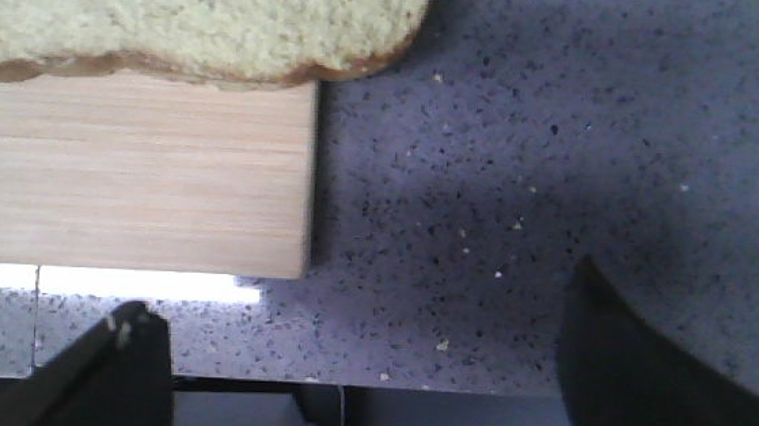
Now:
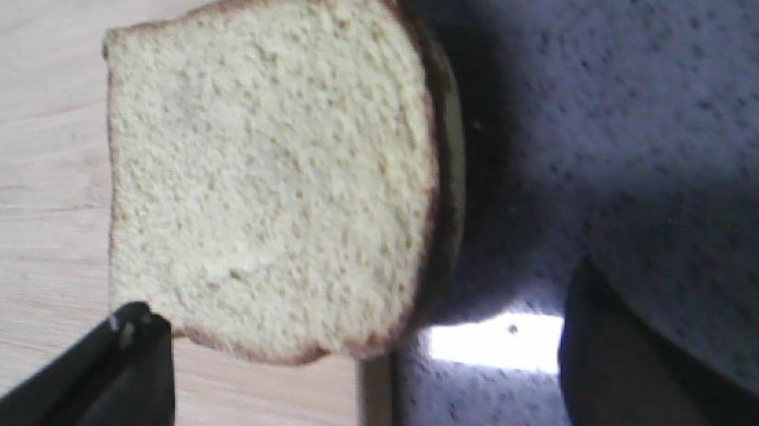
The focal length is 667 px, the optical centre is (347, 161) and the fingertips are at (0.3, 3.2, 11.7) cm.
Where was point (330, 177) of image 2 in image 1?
out of view
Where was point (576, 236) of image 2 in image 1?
[499, 10]
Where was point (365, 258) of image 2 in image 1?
out of view
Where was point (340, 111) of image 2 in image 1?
out of view
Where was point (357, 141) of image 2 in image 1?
out of view
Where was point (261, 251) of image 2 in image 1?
out of view
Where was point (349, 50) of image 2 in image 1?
out of view
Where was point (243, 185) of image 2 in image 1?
out of view
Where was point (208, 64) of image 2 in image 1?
out of view
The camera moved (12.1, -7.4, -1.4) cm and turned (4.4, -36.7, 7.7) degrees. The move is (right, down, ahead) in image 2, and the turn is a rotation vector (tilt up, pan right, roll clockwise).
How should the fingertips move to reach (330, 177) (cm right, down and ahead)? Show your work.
Same point in image 1: out of view, so can't triangulate
Depth by eye ≈ 18.8 cm
Right of the camera = (x - centre x) × depth / focal length = (330 - 347) × 18.8 / 667 = -0.5 cm
Down from the camera = (y - centre y) × depth / focal length = (177 - 161) × 18.8 / 667 = 0.5 cm
Offset = (right, down, depth) - fingertips = (-0.5, 0.5, 18.8) - (0.3, 3.2, 11.7) = (-0.8, -2.7, 7.1) cm
Between the fingers? no
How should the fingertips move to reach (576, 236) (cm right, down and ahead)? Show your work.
Same point in image 1: (499, 10)
Lens distortion: small
Corrected for the turn = (499, 10) rotated by (-4.4, 36.7, -7.7) degrees = (1079, -59)
Shift in x = 1079 - 576 = 503 px
Pixels from centre = 1079 - 347 = 732 px
Depth = (focal length × move right - pixels from centre × move ahead) / shift = (667 × 12.1 - 732 × (-1.4)) / 503 = (8070.7 - (-1024.8)) / 503 = 9095.5 / 503 = 18.1 cm
Right of the camera = (x - centre x) × depth / focal length = (576 - 347) × 18.1 / 667 = 6.2 cm
Down from the camera = (y - centre y) × depth / focal length = (236 - 161) × 18.1 / 667 = 2.0 cm
Offset = (right, down, depth) - fingertips = (6.2, 2.0, 18.1) - (0.3, 3.2, 11.7) = (5.9, -1.2, 6.4) cm
Between the fingers? no
